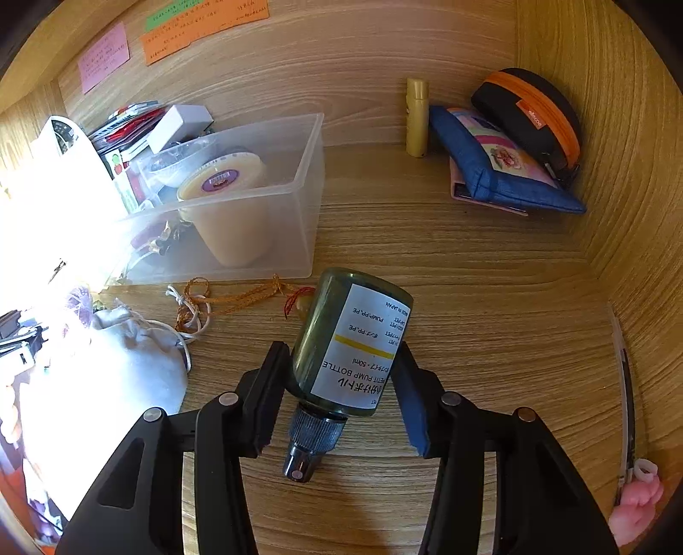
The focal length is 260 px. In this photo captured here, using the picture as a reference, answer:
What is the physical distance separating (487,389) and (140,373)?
18.1cm

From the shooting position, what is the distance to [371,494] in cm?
8.9

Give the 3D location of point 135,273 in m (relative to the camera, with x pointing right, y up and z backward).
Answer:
(-0.177, 0.009, -0.181)

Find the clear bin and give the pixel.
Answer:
(307, 179)

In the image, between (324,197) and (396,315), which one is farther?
(324,197)

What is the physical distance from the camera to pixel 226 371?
0.453ft

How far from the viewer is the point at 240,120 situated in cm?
30.6

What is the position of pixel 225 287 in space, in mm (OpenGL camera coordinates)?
(-83, -3, -181)

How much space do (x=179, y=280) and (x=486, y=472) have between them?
0.243 meters

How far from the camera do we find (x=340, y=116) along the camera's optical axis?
0.989 ft

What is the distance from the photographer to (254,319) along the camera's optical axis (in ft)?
0.527

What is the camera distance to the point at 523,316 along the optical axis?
0.138 meters

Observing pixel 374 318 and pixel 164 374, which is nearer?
pixel 374 318

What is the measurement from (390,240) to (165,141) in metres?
0.313

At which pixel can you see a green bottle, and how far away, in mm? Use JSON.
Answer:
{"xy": [350, 346], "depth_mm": 85}

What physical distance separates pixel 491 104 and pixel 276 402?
303mm

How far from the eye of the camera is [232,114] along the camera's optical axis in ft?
0.975

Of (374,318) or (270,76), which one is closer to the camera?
(374,318)

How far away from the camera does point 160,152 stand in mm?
238
